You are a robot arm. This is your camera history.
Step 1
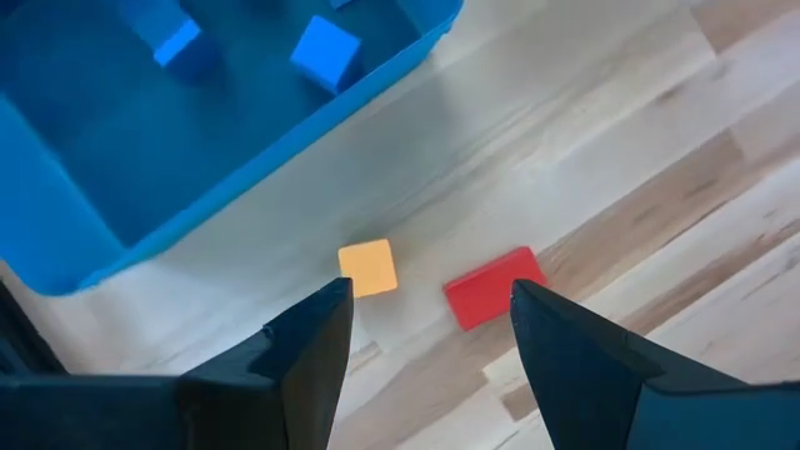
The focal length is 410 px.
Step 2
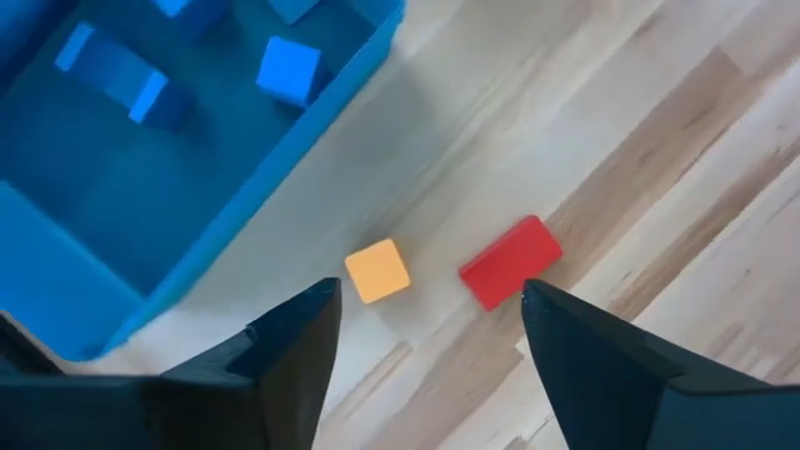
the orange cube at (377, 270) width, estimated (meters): 0.031
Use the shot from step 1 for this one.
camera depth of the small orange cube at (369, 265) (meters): 0.231
